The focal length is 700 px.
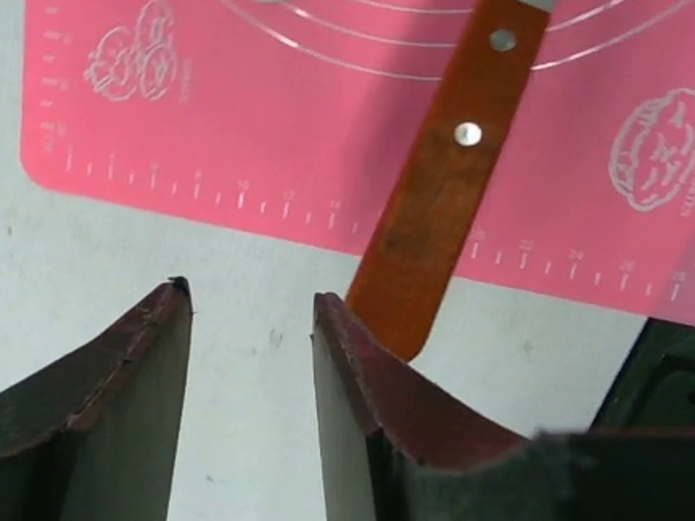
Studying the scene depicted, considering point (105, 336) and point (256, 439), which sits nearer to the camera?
point (105, 336)

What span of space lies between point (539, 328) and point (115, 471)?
0.231 metres

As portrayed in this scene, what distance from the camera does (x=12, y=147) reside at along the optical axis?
286 millimetres

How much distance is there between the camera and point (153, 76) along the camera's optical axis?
269 millimetres

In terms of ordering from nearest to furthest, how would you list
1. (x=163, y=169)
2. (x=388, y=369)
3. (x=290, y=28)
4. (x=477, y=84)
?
1. (x=388, y=369)
2. (x=477, y=84)
3. (x=290, y=28)
4. (x=163, y=169)

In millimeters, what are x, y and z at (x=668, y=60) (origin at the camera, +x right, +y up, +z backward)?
(111, 70, -252)

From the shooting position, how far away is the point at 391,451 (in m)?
0.068

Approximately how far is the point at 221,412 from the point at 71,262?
9.7 cm

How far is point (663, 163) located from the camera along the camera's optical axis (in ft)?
0.869

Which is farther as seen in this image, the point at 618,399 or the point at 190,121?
the point at 618,399

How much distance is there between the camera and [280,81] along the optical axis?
0.266 m

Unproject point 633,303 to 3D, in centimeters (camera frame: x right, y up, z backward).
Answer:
(11.0, -1.6, -28.5)

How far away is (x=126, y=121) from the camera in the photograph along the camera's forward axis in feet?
0.909

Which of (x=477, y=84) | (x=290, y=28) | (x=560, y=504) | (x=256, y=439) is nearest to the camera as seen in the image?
(x=560, y=504)

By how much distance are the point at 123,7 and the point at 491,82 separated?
148mm

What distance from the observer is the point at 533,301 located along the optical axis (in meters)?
0.289

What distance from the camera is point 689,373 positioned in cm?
29.3

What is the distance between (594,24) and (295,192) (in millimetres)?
125

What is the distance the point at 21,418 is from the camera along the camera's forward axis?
76 millimetres

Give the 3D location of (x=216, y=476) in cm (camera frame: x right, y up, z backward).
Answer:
(-6.4, -10.5, -33.7)

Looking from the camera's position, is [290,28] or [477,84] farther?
[290,28]

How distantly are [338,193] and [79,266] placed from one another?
0.123 m

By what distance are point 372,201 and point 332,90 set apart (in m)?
0.047
